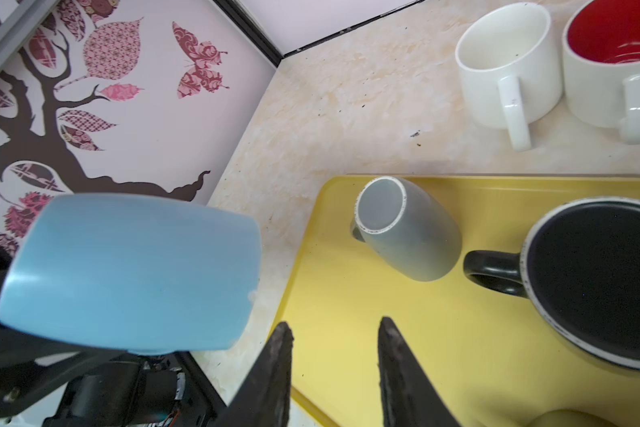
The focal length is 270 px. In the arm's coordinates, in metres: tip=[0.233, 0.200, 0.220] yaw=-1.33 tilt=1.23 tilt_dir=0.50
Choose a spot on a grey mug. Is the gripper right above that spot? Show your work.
Grey mug: pixel (401, 221)
Going straight down, the gripper lands at: (484, 385)
Offset right in the picture ≈ -0.007 m
Offset up in the picture ≈ 0.094 m
Picture right, in the arm's axes = (cos(yaw), sin(yaw)) = (cos(-1.33), sin(-1.33)) = (0.238, -0.971)
Picture up, in the arm's axes = (-sin(yaw), cos(yaw)) = (0.971, 0.238)
Move = offset right × picture right + offset up × picture up = -0.007 × (0.238, -0.971) + 0.094 × (0.971, 0.238) = (0.090, 0.029) m
New position = tip + move = (0.233, 0.200) + (0.090, 0.029) = (0.323, 0.229) m
Length of the move = √(0.090² + 0.029²) = 0.095 m
Lined up (within 0.02 m)? 0.095 ≥ 0.02, so no
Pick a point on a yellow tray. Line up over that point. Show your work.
Yellow tray: pixel (498, 366)
Going straight down, the gripper lands at: (484, 385)
Offset right in the picture ≈ 0.014 m
Offset up in the picture ≈ 0.011 m
Picture right, in the arm's axes = (cos(yaw), sin(yaw)) = (cos(-1.33), sin(-1.33)) = (0.238, -0.971)
Picture up, in the arm's axes = (-sin(yaw), cos(yaw)) = (0.971, 0.238)
Move = offset right × picture right + offset up × picture up = 0.014 × (0.238, -0.971) + 0.011 × (0.971, 0.238) = (0.014, -0.011) m
New position = tip + move = (0.233, 0.200) + (0.014, -0.011) = (0.247, 0.189) m
Length of the move = √(0.014² + (-0.011)²) = 0.018 m
Already lined up (within 0.02 m)? 0.018 < 0.02, so yes
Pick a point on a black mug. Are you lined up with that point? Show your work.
Black mug: pixel (622, 272)
Going straight down, the gripper lands at: (484, 385)
Offset right in the picture ≈ 0.100 m
Offset up in the picture ≈ 0.034 m
Picture right, in the arm's axes = (cos(yaw), sin(yaw)) = (cos(-1.33), sin(-1.33)) = (0.238, -0.971)
Picture up, in the arm's axes = (-sin(yaw), cos(yaw)) = (0.971, 0.238)
Move = offset right × picture right + offset up × picture up = 0.100 × (0.238, -0.971) + 0.034 × (0.971, 0.238) = (0.057, -0.089) m
New position = tip + move = (0.233, 0.200) + (0.057, -0.089) = (0.290, 0.111) m
Length of the move = √(0.057² + (-0.089)²) = 0.106 m
Lined up (within 0.02 m)? 0.106 ≥ 0.02, so no
